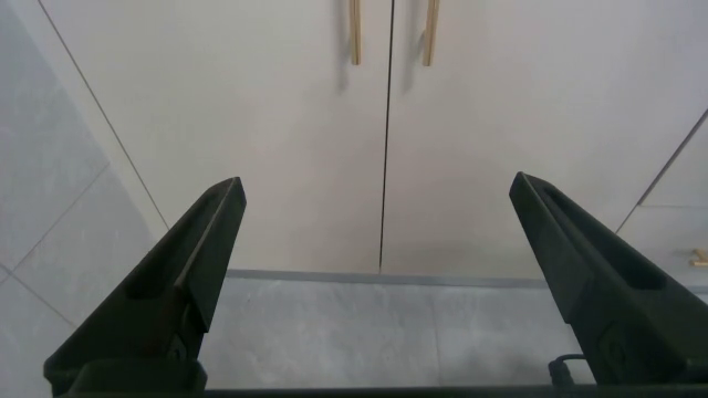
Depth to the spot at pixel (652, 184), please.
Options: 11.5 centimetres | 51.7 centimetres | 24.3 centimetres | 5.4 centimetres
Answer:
51.7 centimetres
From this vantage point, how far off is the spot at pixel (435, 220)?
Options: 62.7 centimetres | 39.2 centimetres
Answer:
62.7 centimetres
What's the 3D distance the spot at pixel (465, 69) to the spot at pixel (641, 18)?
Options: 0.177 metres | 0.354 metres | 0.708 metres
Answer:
0.177 metres
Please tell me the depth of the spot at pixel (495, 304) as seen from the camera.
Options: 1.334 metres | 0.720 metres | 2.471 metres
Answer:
0.720 metres
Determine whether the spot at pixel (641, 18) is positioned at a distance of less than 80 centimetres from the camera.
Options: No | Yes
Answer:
Yes
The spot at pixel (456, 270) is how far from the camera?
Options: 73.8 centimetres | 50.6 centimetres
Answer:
73.8 centimetres
